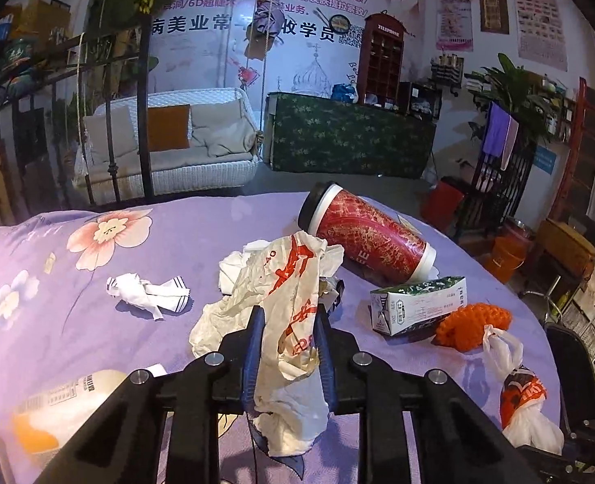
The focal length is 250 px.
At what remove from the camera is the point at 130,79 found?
159.8 cm

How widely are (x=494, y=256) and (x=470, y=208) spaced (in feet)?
1.331

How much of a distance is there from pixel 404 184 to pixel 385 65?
4.700 feet

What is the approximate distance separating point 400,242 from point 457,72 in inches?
118.06

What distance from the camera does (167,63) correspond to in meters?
1.688

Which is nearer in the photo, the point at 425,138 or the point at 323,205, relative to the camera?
the point at 323,205

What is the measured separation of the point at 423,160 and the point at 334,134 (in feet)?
4.115

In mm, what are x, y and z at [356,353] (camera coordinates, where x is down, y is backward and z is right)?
(40, -83, 22)

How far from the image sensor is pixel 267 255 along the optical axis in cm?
14.0

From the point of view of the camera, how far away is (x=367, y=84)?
2320mm

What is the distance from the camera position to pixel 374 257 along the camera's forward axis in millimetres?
299

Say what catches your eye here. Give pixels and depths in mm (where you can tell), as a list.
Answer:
- knotted bag (522, 396)
- crumpled paper wrapper (289, 270): 125 mm
- purple floral tablecloth (85, 322): 187 mm

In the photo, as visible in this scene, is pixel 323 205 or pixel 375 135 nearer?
pixel 323 205

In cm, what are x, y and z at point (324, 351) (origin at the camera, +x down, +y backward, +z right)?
(4.1, -8.7, 1.0)

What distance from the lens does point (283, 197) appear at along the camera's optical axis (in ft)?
1.455

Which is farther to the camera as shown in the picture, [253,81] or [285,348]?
[253,81]

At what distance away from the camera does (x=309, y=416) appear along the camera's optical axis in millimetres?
141

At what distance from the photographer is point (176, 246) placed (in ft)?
1.021
